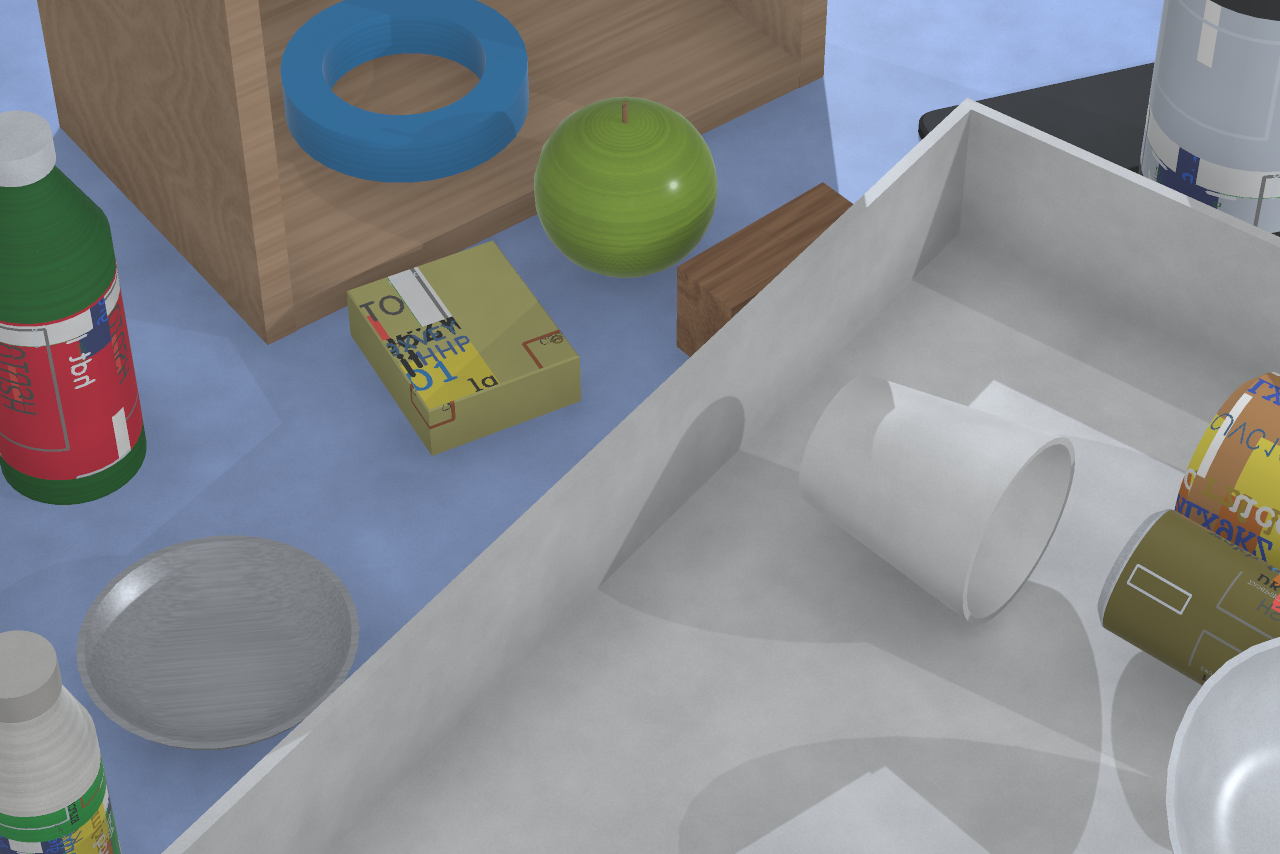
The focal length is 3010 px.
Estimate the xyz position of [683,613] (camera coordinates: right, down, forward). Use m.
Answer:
(0.017, 0.074, 1.203)

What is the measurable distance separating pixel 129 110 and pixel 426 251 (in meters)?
0.145

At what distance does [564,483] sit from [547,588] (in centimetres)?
4.7

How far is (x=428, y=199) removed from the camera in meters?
1.363

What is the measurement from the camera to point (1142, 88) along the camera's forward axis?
1.428 meters

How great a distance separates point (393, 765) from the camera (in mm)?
1132

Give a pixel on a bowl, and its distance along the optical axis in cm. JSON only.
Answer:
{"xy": [217, 642], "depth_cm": 119.1}

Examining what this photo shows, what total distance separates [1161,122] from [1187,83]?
3.3 centimetres

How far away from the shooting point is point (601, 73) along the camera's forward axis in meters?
1.427

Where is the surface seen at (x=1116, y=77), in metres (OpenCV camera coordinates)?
(0.227, -0.166, 1.434)

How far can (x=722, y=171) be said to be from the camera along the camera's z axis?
1.399m

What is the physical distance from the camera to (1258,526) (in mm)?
1159

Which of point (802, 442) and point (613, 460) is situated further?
point (802, 442)

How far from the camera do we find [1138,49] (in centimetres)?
146.3

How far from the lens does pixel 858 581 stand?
1.214 m

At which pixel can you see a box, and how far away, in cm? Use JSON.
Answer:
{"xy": [464, 347], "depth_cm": 127.6}

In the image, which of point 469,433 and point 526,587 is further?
point 469,433

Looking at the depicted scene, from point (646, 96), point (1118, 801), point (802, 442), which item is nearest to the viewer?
point (1118, 801)

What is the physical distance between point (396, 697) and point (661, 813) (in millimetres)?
110
